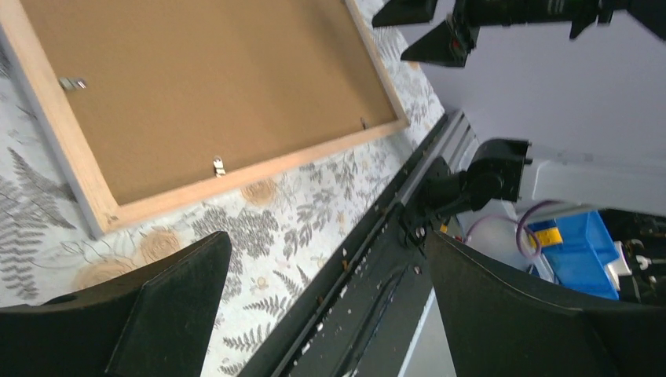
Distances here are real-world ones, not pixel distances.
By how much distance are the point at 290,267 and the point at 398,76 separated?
0.42 m

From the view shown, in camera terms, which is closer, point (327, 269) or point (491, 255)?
point (327, 269)

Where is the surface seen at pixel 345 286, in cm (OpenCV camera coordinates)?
(1.1, 10.2, 36.8)

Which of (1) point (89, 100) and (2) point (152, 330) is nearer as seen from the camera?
(2) point (152, 330)

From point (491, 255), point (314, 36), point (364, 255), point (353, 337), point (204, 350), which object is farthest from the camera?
point (491, 255)

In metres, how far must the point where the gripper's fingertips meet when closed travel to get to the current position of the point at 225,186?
0.17

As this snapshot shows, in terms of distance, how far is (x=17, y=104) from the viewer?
0.22 metres

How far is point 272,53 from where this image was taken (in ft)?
1.28

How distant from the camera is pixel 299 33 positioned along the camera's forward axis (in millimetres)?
435

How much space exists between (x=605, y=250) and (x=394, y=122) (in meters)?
0.76

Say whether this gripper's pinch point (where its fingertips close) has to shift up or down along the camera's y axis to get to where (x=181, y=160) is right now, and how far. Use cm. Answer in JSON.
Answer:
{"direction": "up", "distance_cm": 4.5}

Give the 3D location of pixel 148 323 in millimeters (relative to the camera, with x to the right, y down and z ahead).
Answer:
(-46, 32, 83)

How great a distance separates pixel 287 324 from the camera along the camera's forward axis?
1.008ft

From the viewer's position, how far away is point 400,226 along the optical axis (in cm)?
46.6

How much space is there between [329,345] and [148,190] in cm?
21.7

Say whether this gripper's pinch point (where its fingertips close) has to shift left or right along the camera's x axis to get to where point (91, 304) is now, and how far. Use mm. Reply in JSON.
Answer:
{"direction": "left", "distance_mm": 46}

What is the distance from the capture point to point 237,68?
1.148 feet

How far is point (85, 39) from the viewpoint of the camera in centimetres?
25.7

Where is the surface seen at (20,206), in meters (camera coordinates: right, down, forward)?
(-0.193, 0.009, 0.205)

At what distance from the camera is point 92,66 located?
255 mm

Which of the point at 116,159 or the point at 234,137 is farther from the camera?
the point at 234,137

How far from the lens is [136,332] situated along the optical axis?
0.08 m

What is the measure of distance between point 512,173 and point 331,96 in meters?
0.25

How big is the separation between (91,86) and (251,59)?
161 mm

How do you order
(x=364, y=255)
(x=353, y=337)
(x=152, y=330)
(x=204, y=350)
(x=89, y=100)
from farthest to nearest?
(x=364, y=255) > (x=353, y=337) > (x=89, y=100) > (x=204, y=350) > (x=152, y=330)

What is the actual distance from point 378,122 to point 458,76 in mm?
336

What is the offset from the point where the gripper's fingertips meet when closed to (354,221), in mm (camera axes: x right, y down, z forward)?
(26, 17, 259)
